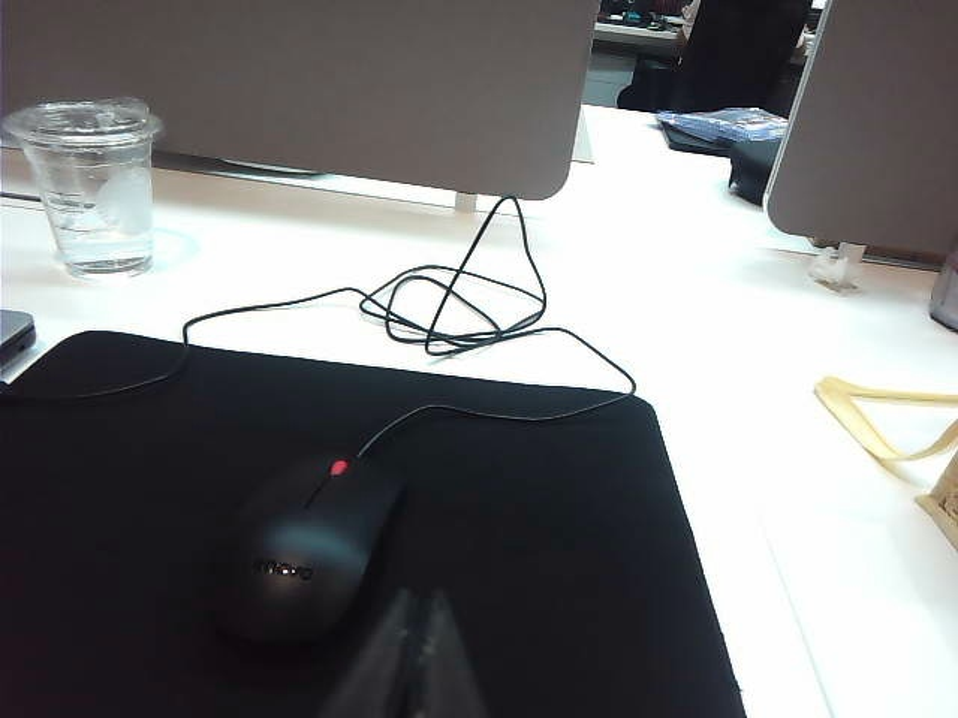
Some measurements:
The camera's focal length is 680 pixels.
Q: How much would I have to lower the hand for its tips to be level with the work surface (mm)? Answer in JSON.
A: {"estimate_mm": 147}
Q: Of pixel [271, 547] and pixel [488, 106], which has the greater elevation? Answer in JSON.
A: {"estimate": "pixel [488, 106]"}
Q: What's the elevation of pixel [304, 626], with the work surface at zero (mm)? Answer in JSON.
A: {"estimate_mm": 19}
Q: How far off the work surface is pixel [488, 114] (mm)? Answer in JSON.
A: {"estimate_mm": 101}
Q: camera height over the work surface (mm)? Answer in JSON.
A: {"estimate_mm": 228}
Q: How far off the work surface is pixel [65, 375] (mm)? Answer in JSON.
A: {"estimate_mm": 0}
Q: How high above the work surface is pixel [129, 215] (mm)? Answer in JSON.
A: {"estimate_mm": 46}
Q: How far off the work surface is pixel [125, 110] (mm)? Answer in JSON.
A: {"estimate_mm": 109}
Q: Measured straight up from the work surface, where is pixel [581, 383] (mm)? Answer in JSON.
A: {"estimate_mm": 0}
